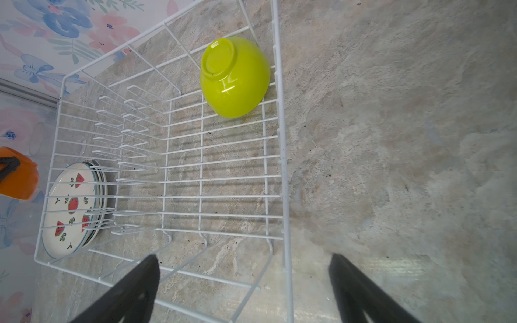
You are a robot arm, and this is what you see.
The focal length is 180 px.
Q1. Which side should I shove the dish rack located at <162, 146> from, left or right, so it slides out of the frame across the closer side edge?
A1. right

Q2. If you cut the picture in two and binned the half with the part of the dish rack located at <162, 146>, which half, right or left, did you bin?
A2. left

